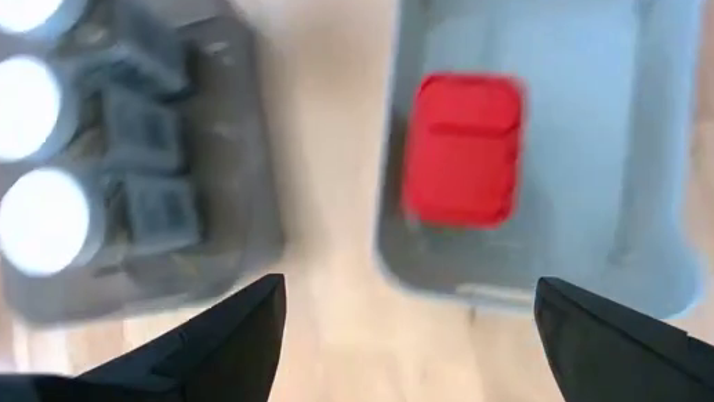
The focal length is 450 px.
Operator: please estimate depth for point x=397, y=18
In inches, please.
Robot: 11.0 in
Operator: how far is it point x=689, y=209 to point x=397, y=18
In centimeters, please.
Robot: 20.3 cm
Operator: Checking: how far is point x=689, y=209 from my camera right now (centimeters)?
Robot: 24.9 cm
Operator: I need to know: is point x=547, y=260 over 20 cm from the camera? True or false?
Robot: true
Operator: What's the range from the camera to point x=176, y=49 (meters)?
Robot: 0.284 m
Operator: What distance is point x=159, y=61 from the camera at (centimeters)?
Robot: 26.3 cm
